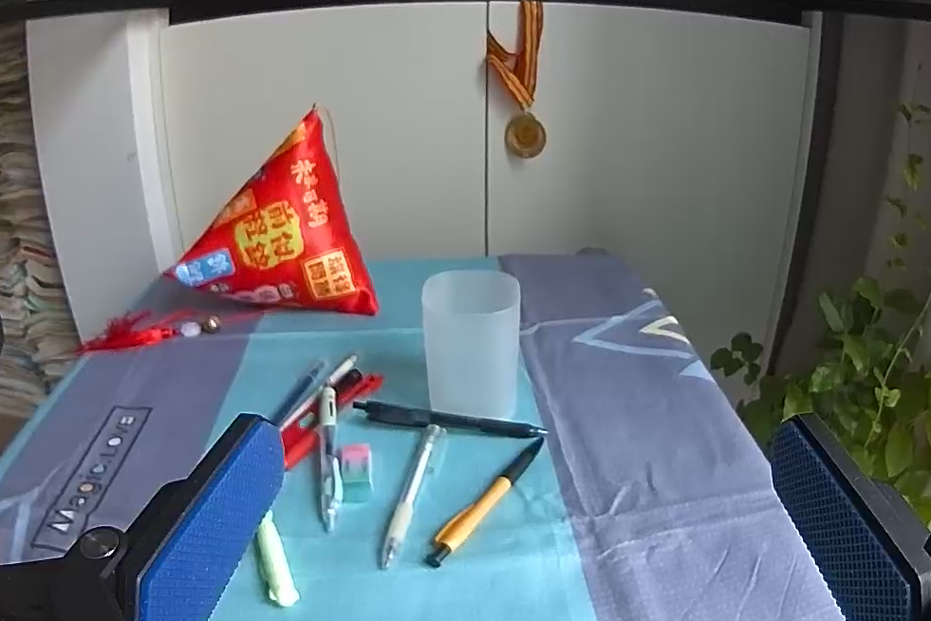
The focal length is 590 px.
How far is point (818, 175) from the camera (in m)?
0.93
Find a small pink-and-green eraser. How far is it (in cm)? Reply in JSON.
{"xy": [354, 471], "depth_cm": 34.5}
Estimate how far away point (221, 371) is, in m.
0.45
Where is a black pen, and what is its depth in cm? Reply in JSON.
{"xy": [450, 421], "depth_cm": 40.1}
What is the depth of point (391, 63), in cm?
79.6
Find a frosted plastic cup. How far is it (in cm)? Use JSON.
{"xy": [469, 352], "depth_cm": 39.1}
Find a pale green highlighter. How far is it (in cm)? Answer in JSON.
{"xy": [273, 558], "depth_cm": 26.8}
